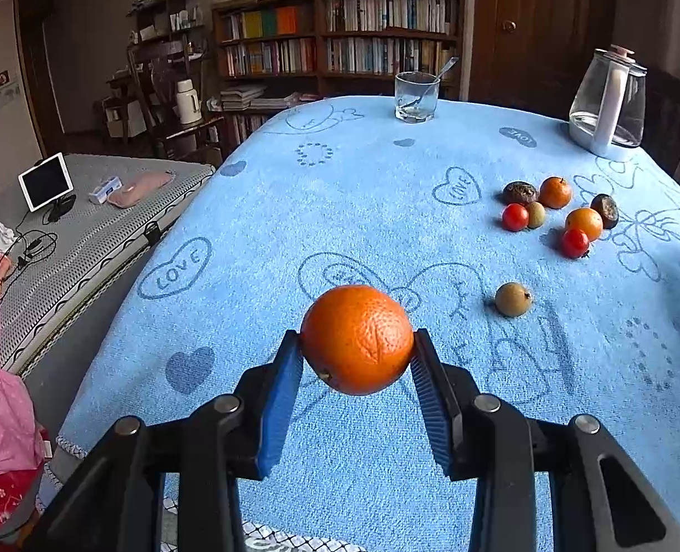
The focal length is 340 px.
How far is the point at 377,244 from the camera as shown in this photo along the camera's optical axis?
11.91 inches

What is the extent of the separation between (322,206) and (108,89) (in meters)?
3.815

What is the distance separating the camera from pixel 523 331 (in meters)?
0.226

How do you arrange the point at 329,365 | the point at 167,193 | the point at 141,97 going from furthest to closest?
the point at 141,97, the point at 167,193, the point at 329,365

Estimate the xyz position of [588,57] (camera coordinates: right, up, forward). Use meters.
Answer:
(1.368, 1.182, 1.217)

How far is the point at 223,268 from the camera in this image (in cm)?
27.7

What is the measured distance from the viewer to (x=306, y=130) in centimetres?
48.6

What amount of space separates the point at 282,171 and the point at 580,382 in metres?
0.372

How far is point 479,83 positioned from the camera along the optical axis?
1.644 meters

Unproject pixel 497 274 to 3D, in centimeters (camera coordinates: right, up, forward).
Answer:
(13.5, 0.0, 27.2)

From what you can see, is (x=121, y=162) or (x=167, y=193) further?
(x=121, y=162)

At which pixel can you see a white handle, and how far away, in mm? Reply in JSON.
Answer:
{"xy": [609, 107], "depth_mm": 352}

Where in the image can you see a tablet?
[45,182]

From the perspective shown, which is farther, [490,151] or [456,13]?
[456,13]

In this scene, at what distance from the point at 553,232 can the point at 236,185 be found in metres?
0.354

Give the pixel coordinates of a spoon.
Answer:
(448, 67)

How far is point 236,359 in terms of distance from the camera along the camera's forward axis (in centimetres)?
21.8

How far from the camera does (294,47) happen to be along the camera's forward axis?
1773 mm

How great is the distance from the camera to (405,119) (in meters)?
0.516

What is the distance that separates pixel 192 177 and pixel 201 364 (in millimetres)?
1149

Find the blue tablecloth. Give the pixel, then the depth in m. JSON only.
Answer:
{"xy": [360, 196], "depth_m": 0.357}
